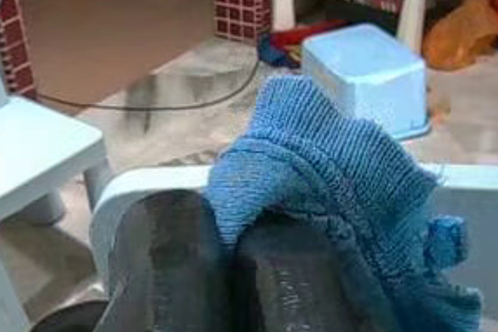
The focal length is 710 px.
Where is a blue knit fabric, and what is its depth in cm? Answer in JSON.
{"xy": [329, 169], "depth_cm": 9.4}
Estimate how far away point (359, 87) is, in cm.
155.6
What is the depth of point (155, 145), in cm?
170.7
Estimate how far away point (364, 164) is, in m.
0.10
